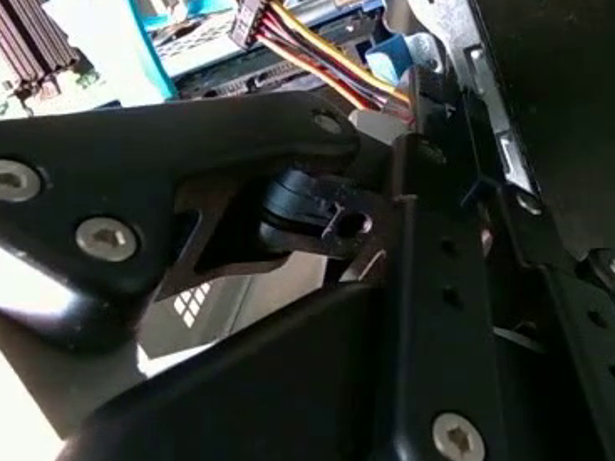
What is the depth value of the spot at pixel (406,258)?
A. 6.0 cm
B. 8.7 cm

B

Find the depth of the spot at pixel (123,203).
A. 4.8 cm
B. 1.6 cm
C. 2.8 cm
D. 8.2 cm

D

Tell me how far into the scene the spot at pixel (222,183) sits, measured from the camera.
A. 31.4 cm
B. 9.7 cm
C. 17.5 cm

B

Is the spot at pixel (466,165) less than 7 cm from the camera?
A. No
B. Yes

A

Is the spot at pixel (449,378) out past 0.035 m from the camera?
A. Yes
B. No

A

